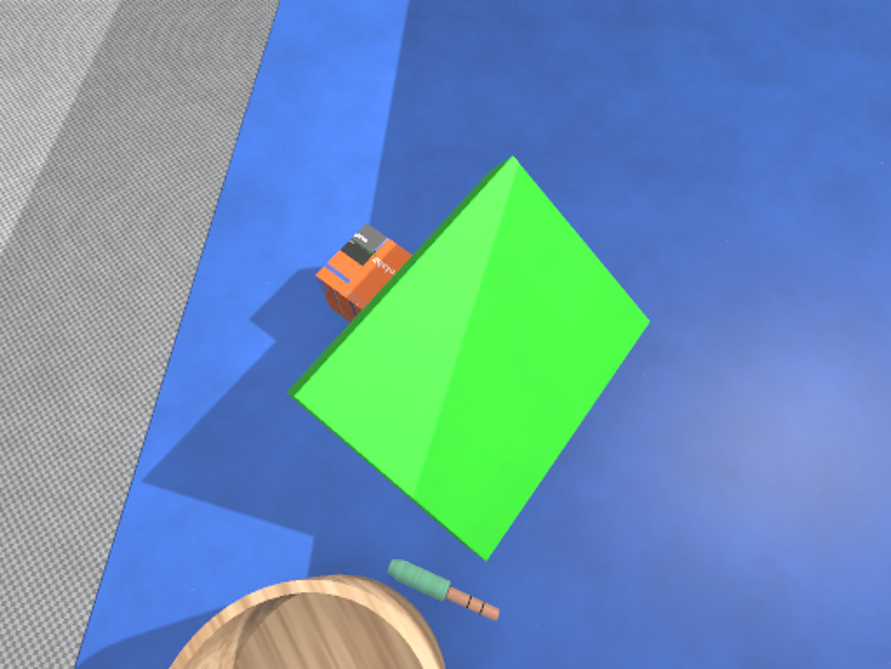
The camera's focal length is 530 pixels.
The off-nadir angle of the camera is 22°.
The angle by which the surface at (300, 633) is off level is 0°.
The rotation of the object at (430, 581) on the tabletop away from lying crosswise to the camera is 23°.
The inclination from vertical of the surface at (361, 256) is 90°.
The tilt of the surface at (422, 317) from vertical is 60°.
